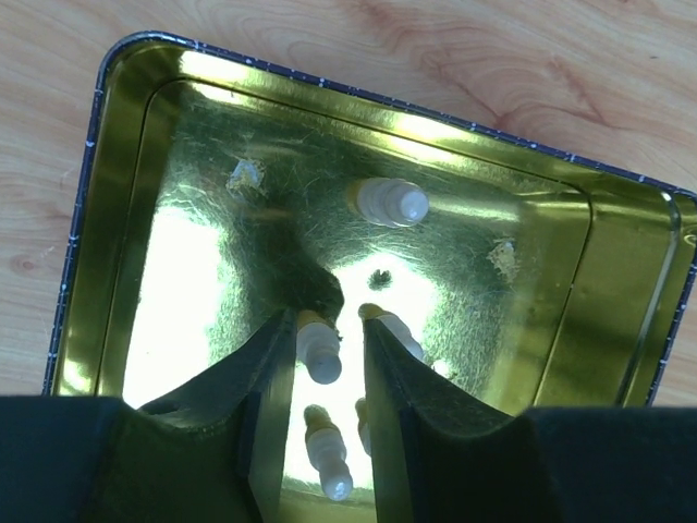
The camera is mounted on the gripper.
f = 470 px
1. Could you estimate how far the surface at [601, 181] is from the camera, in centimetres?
Around 14.7 centimetres
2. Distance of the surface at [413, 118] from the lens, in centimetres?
Around 12.7 centimetres
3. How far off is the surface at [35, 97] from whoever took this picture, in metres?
Around 0.147 metres
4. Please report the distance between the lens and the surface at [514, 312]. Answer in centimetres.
Around 19.0 centimetres
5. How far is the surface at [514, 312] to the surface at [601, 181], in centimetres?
Around 6.3 centimetres
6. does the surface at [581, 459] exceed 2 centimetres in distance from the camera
Yes
